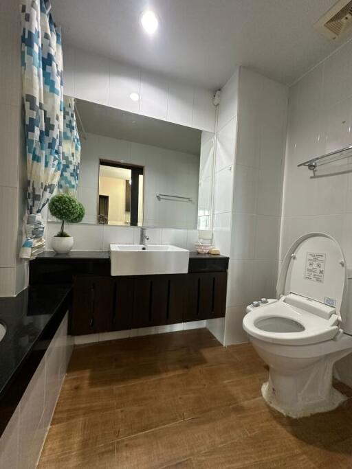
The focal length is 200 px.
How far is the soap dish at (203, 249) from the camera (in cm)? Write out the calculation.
Opposite edges: (195, 246), (211, 246)
Real size ≈ 15.2 cm
Size in the image = 211 − 195 = 16 px
Depth = focal length × real size ÷ size in the image = 200 × 15.2 ÷ 16 = 190.0 cm
